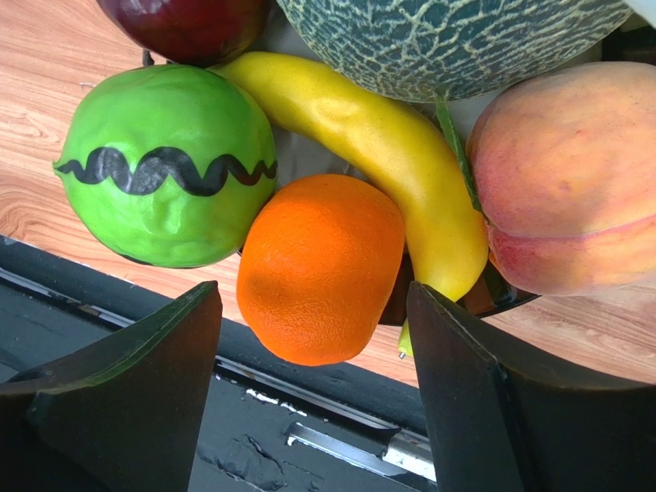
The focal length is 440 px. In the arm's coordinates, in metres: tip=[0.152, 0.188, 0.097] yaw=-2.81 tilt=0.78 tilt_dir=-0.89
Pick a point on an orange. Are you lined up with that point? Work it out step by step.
Orange: pixel (320, 268)
Going straight down, the gripper lands at: (312, 295)
Gap right in the image: about 0.005 m
Gap up in the image: about 0.010 m
Image right, in the arm's axes = (cos(yaw), sin(yaw)) = (cos(-2.81), sin(-2.81)) = (-0.946, -0.326)
Image up, in the arm's axes = (-sin(yaw), cos(yaw)) = (0.326, -0.946)
Move = gap right * image right + gap up * image up = 0.005 * (-0.946, -0.326) + 0.010 * (0.326, -0.946) = (-0.001, -0.011) m
New position = tip + move = (0.152, 0.188) + (-0.001, -0.011) = (0.151, 0.177) m
Length of the move = sqrt((-0.001)^2 + (-0.011)^2) = 0.011 m
Lined up (within 0.02 m)? 0.011 < 0.02, so yes
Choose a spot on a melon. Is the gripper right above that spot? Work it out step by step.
Melon: pixel (457, 31)
Going straight down, the gripper lands at: (312, 295)
Gap right in the image: about 0.045 m
Gap up in the image: about 0.073 m
Image right, in the arm's axes = (cos(yaw), sin(yaw)) = (cos(-2.81), sin(-2.81)) = (-0.946, -0.326)
Image up, in the arm's axes = (-sin(yaw), cos(yaw)) = (0.326, -0.946)
Move = gap right * image right + gap up * image up = 0.045 * (-0.946, -0.326) + 0.073 * (0.326, -0.946) = (-0.019, -0.084) m
New position = tip + move = (0.152, 0.188) + (-0.019, -0.084) = (0.133, 0.104) m
Length of the move = sqrt((-0.019)^2 + (-0.084)^2) = 0.086 m
Lined up (within 0.02 m)? 0.086 >= 0.02, so no
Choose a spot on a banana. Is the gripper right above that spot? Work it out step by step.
Banana: pixel (385, 144)
Going straight down, the gripper lands at: (312, 295)
Gap right in the image: about 0.018 m
Gap up in the image: about 0.052 m
Image right, in the arm's axes = (cos(yaw), sin(yaw)) = (cos(-2.81), sin(-2.81)) = (-0.946, -0.326)
Image up, in the arm's axes = (-sin(yaw), cos(yaw)) = (0.326, -0.946)
Move = gap right * image right + gap up * image up = 0.018 * (-0.946, -0.326) + 0.052 * (0.326, -0.946) = (0.000, -0.055) m
New position = tip + move = (0.152, 0.188) + (0.000, -0.055) = (0.152, 0.133) m
Length of the move = sqrt(0.000^2 + (-0.055)^2) = 0.055 m
Lined up (within 0.02 m)? 0.055 >= 0.02, so no
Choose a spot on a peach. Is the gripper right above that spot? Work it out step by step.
Peach: pixel (611, 175)
Going straight down, the gripper lands at: (312, 295)
Gap right in the image: about 0.083 m
Gap up in the image: about 0.039 m
Image right, in the arm's axes = (cos(yaw), sin(yaw)) = (cos(-2.81), sin(-2.81)) = (-0.946, -0.326)
Image up, in the arm's axes = (-sin(yaw), cos(yaw)) = (0.326, -0.946)
Move = gap right * image right + gap up * image up = 0.083 * (-0.946, -0.326) + 0.039 * (0.326, -0.946) = (-0.066, -0.064) m
New position = tip + move = (0.152, 0.188) + (-0.066, -0.064) = (0.086, 0.124) m
Length of the move = sqrt((-0.066)^2 + (-0.064)^2) = 0.092 m
Lined up (within 0.02 m)? 0.092 >= 0.02, so no
